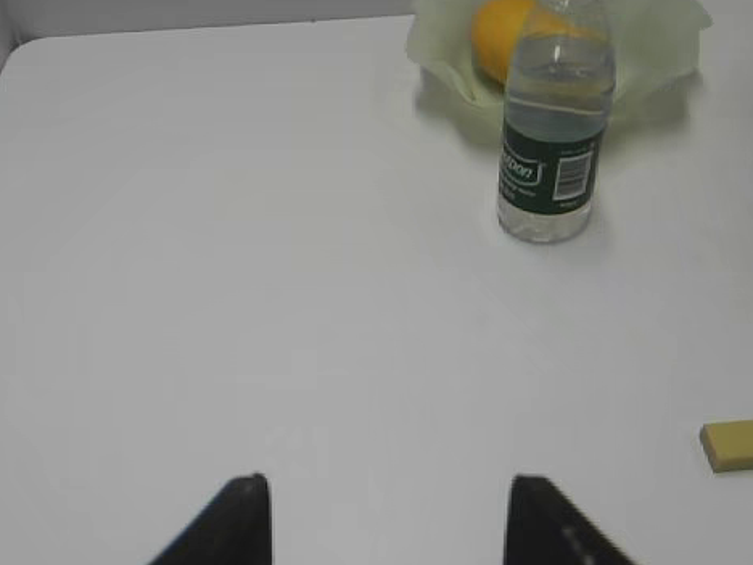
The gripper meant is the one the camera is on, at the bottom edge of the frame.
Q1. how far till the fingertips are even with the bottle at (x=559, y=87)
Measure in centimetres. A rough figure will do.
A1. The bottle at (x=559, y=87): 34 centimetres.

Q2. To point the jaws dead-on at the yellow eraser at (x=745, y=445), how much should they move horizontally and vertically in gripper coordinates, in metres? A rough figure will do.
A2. It's 0.18 metres right and 0.12 metres down in the gripper's frame.

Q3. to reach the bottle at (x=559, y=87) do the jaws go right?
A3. yes

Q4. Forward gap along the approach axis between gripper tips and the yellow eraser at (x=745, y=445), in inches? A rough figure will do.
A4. Something like 9 inches.

